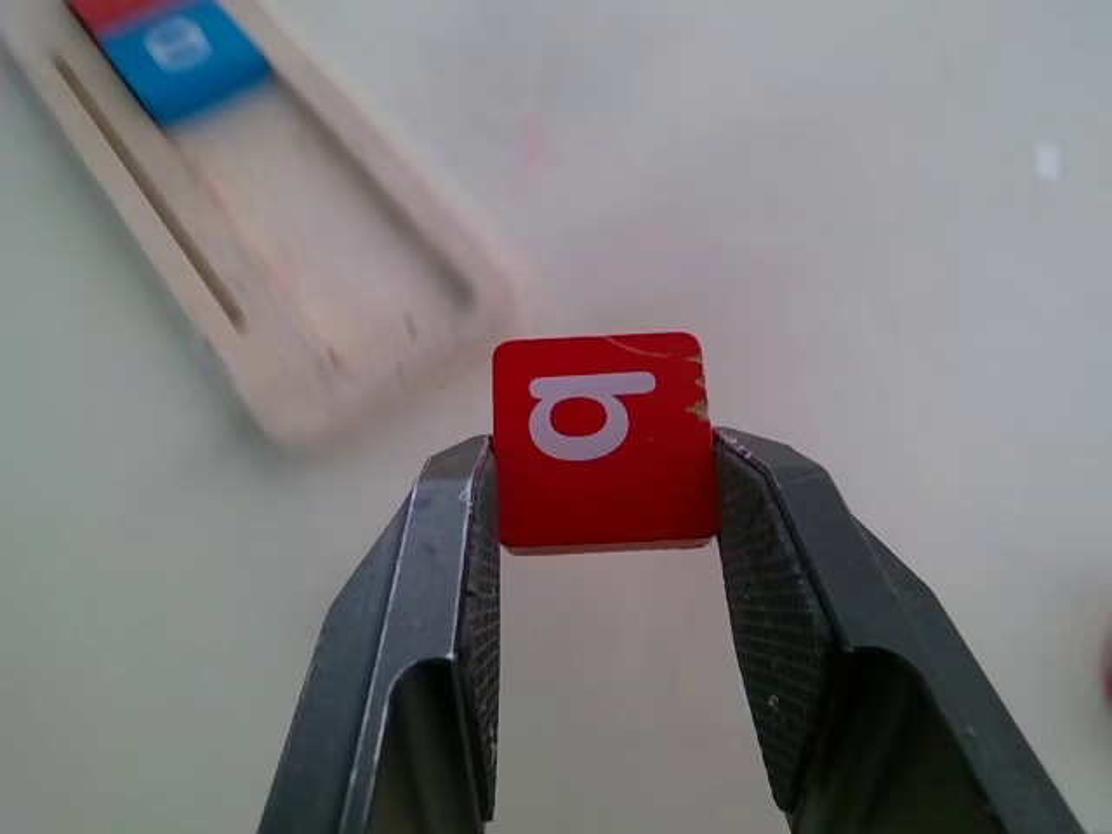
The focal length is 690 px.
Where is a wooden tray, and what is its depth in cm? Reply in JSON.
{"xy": [325, 270], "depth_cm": 15.9}
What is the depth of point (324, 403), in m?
0.146
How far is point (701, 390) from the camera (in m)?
0.100
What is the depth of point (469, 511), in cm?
7.7
